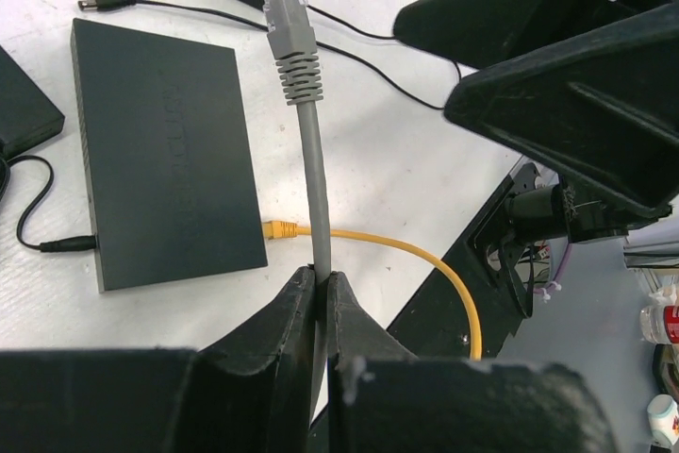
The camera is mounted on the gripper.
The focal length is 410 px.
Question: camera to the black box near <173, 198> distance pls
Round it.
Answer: 25 cm

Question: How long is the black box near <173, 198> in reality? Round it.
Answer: 16 cm

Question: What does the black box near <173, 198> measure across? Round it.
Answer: 10 cm

